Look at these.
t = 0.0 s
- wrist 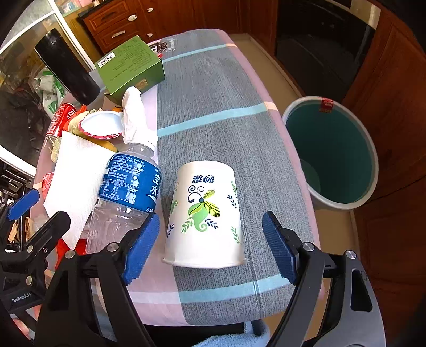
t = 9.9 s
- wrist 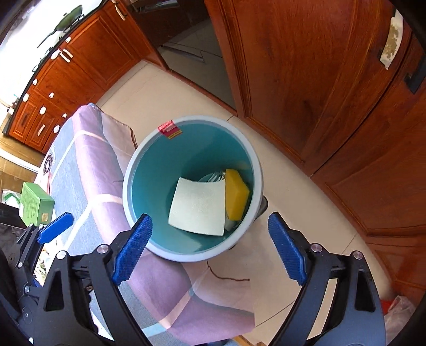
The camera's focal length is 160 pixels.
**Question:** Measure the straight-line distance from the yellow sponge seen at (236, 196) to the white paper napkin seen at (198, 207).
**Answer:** 11.0 centimetres

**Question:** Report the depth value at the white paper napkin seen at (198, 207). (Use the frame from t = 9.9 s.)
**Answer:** 38.4 centimetres

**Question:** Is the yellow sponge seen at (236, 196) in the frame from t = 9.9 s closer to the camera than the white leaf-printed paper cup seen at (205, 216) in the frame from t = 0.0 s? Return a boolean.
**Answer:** false

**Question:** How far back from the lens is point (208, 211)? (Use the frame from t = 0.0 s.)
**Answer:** 11.0 centimetres

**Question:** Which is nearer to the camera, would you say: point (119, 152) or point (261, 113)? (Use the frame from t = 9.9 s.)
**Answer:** point (119, 152)

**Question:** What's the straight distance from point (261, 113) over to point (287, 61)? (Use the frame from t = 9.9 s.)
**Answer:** 25.8 centimetres

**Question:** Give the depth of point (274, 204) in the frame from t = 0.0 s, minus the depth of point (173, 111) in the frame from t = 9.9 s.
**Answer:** -70.4 centimetres

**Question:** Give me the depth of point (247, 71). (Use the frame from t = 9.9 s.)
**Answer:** 35.5 centimetres

